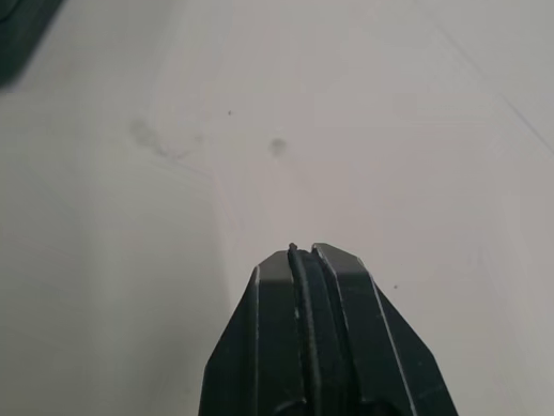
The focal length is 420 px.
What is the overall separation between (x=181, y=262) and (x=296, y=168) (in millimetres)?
58

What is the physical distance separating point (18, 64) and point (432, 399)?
15.9 centimetres

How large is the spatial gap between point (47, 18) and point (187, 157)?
7.3cm

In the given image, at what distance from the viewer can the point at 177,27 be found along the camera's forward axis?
17.4 cm

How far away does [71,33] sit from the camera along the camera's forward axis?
159 millimetres

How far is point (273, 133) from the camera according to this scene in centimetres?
16.6

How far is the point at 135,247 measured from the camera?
5.12 inches

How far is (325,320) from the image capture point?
6.6cm

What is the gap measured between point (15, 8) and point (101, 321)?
0.099 m

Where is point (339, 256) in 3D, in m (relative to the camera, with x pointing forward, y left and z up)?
(0.080, -0.012, -0.009)

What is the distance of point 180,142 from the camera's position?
0.152 meters

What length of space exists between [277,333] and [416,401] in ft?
0.071

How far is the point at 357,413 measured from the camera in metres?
0.056

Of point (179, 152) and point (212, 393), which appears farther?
point (179, 152)

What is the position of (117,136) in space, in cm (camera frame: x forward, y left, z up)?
(14.6, 5.6, 2.5)

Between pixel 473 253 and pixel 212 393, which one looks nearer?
pixel 212 393

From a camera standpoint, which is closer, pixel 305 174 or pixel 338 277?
pixel 338 277

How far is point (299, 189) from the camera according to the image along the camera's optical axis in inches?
6.21

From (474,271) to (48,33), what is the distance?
18.7 centimetres

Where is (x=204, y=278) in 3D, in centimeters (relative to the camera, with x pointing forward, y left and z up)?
(13.1, 2.3, -2.2)

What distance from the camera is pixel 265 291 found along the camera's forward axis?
7.1 centimetres
